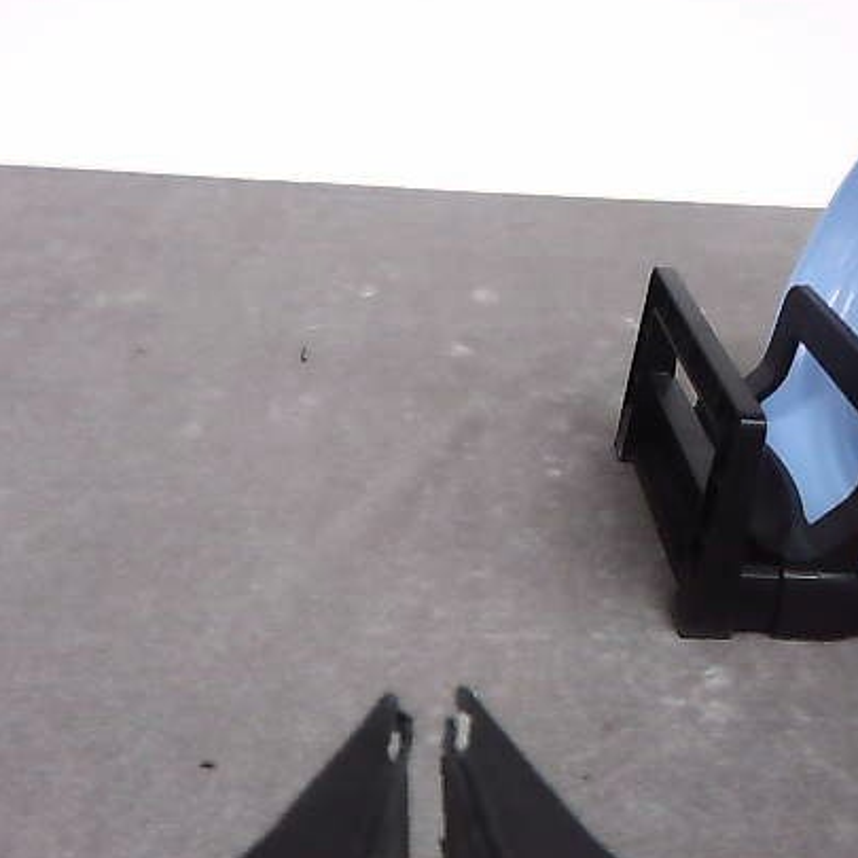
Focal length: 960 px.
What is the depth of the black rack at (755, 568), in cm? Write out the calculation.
True size ≈ 9.9 cm
Edges: (844, 636), (852, 333)
Apparent size = √((852 − 844)² + (636 − 333)²) = 303 px
Distance from the camera = focal length × true size ÷ apparent size = 960 × 9.9 ÷ 303 = 31.4 cm
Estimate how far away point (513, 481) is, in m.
0.381
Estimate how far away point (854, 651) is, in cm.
30.9
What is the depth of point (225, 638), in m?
0.295
